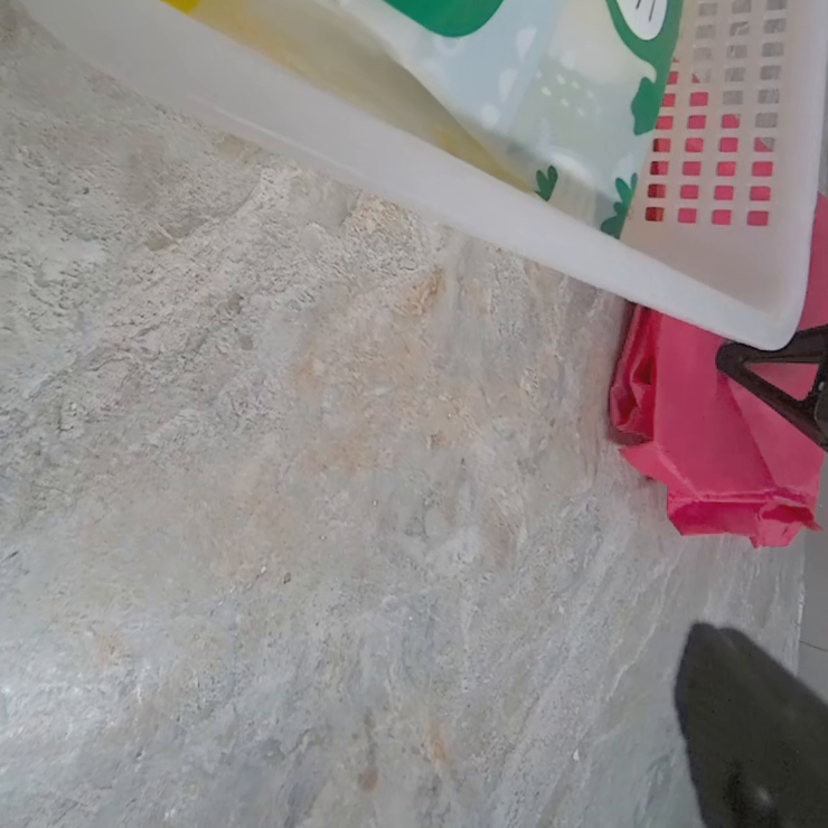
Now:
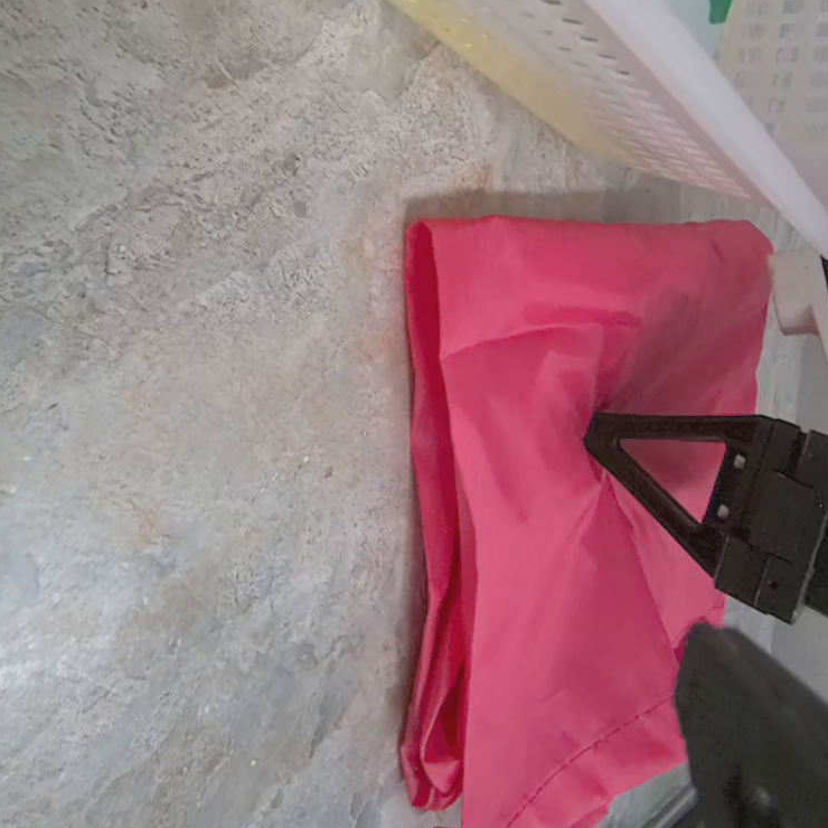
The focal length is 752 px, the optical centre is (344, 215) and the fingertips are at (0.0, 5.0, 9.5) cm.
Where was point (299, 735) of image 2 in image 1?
[268, 826]
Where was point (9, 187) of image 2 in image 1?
out of view
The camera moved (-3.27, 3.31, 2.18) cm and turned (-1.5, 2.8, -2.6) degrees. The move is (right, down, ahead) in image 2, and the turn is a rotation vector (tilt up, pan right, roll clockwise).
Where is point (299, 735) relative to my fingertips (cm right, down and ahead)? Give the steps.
Same point in image 1: (268, 826)
Lens distortion: small
Corrected for the turn = (268, 826) rotated by (1.5, -2.8, 2.6) degrees = (206, 793)
Disparity in x = 206 - 299 = -93 px
Pixels from centre = 206 - 344 = -138 px
Depth = (focal length * move right - pixels from centre * move ahead) / disparity = (752 * (-3.27) - (-138) * 2.18) / (-93) = (-2459.04 - (-300.84)) / (-93) = -2158.2 / (-93) = 23.2 cm
Right of the camera ≈ -1.4 cm
Down from the camera ≈ 15.0 cm
From the fingertips = (right, down, depth) - fingertips = (-1.4, 15.0, 23.2) - (0.0, 5.0, 9.5) = (-1.4, 10.0, 13.7) cm
If I closed now, would that point be between the fingertips? no
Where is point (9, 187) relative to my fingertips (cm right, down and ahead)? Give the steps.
Same point in image 1: out of view, so can't triangulate
Depth ≈ 16.3 cm
Right of the camera = (x - centre x) * depth / focal length = (9 - 344) * 16.3 / 752 = -7.3 cm
Down from the camera = (y - centre y) * depth / focal length = (187 - 215) * 16.3 / 752 = -0.6 cm
From the fingertips = (right, down, depth) - fingertips = (-7.3, -0.6, 16.3) - (0.0, 5.0, 9.5) = (-7.3, -5.6, 6.8) cm
If I closed now, would that point be between the fingertips? no
